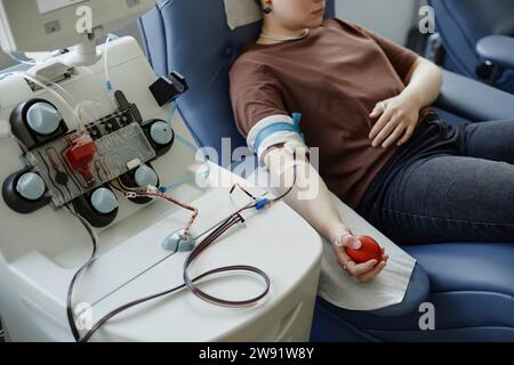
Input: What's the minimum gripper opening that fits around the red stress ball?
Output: 0.2 ft
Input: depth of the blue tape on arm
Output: 5.7 ft
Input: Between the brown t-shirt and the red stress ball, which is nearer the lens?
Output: the red stress ball
